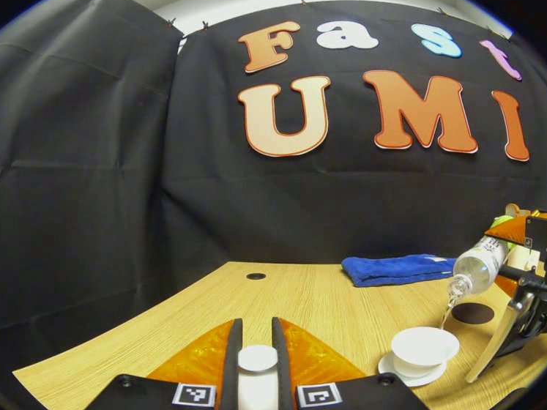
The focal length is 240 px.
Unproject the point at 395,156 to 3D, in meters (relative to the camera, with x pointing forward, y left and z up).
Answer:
(0.671, -0.393, 0.182)

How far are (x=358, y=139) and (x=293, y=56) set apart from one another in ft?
1.569

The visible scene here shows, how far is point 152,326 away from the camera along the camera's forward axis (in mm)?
326

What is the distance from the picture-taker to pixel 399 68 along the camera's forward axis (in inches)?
24.75

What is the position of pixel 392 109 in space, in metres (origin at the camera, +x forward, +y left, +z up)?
(0.655, -0.402, 0.368)

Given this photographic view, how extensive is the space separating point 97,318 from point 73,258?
0.198m

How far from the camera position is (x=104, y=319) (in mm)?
434

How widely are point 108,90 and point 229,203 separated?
637 millimetres

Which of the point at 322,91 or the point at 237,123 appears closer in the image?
the point at 322,91

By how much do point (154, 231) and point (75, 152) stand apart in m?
0.410

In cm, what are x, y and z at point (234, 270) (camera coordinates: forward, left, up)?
(75.0, 12.9, -25.0)

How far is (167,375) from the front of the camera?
0.067 meters

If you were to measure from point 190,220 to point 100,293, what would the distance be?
19.26 inches

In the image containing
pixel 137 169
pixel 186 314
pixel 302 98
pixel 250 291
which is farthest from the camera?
pixel 302 98

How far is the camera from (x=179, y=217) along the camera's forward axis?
2.886ft

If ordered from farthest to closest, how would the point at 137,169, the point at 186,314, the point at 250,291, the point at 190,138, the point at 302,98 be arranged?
the point at 190,138 > the point at 302,98 > the point at 137,169 > the point at 250,291 > the point at 186,314

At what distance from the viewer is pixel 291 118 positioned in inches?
30.52

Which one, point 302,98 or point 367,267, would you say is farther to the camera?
point 302,98

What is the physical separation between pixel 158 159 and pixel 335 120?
2.175 ft

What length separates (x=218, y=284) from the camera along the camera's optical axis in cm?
60.8

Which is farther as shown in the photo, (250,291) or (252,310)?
(250,291)

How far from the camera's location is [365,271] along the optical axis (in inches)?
22.75

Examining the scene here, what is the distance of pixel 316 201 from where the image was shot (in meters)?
0.756
